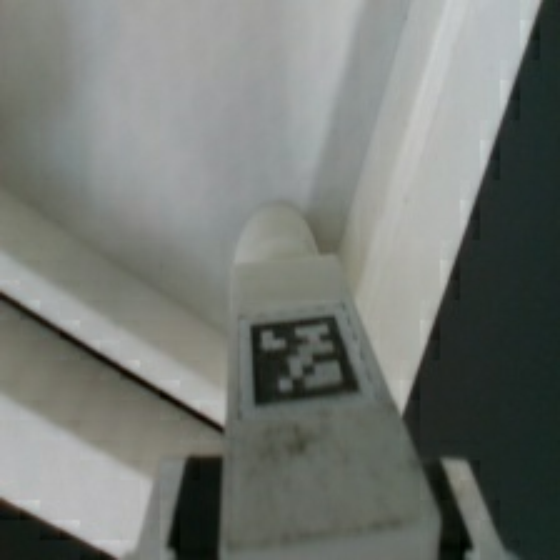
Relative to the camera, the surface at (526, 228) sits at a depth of one hundred fifty-nine millimetres.
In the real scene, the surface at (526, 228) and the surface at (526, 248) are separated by five millimetres, point to point.
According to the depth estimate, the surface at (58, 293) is one hundred ten millimetres from the camera.
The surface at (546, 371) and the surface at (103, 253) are one hundred eighty-two millimetres apart.
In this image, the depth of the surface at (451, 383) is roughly one hundred sixty-eight millimetres.
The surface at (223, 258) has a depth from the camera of one hundred forty-four millimetres.
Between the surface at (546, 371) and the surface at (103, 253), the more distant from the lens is the surface at (546, 371).
